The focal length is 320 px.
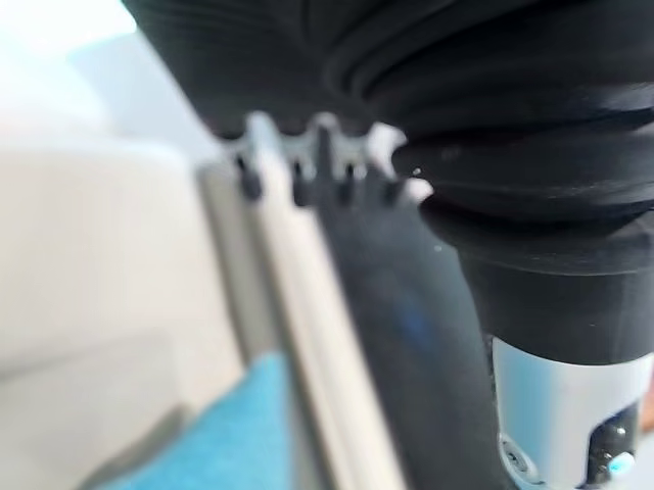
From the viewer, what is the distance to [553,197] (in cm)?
6.7

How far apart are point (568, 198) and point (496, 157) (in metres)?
0.018

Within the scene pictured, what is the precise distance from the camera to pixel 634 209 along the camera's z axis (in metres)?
0.068

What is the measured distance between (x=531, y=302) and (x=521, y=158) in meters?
0.051

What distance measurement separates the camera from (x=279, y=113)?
0.301ft

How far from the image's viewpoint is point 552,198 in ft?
0.222

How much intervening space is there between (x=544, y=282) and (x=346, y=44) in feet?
0.257

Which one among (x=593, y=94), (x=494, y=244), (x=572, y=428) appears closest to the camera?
(x=593, y=94)

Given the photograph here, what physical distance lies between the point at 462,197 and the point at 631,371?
2.97 inches

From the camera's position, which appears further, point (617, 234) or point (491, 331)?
point (491, 331)

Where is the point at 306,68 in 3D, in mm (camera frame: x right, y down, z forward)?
(-7, -46, 76)

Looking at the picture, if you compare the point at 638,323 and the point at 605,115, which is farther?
the point at 638,323

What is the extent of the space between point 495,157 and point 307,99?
5.1 cm

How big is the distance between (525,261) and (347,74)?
0.195 feet

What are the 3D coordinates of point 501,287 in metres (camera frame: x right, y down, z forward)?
(0.051, 0.007, 0.098)

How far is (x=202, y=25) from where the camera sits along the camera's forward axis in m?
0.067

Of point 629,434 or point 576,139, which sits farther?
point 629,434

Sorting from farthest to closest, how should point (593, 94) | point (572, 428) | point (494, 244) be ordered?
point (572, 428) → point (494, 244) → point (593, 94)

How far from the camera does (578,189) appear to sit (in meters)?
0.062

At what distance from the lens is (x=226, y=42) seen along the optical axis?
0.234 feet

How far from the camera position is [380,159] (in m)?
0.189

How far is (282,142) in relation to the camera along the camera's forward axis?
0.175 meters

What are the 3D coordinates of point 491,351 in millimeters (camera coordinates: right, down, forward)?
(59, 33, 120)
